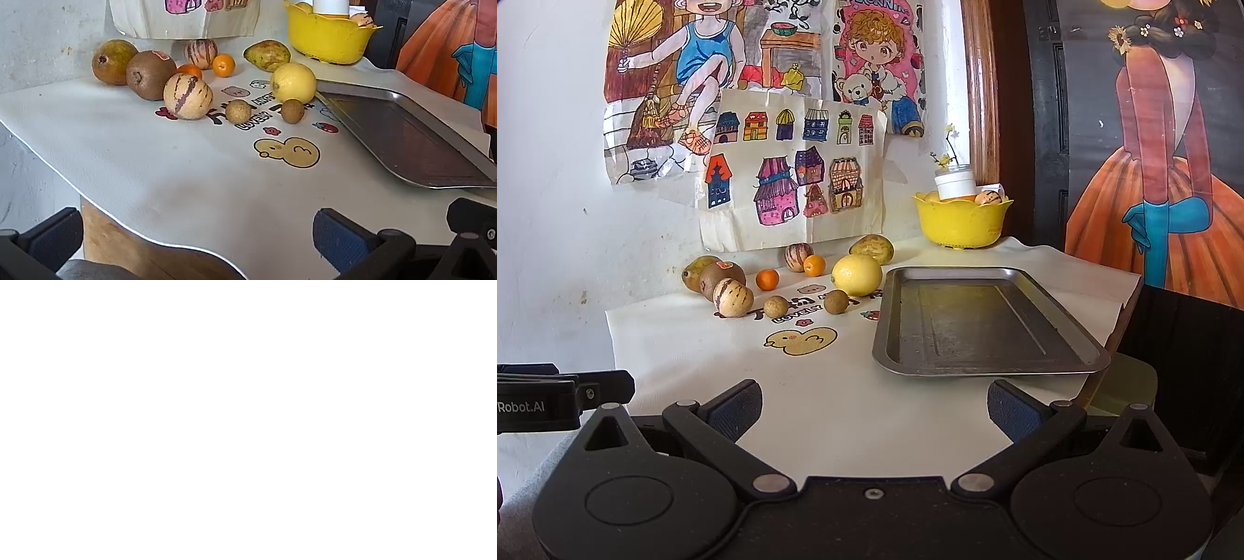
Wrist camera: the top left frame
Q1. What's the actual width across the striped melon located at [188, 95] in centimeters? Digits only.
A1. 4.8

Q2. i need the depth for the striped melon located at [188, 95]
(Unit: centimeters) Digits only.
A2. 33.9

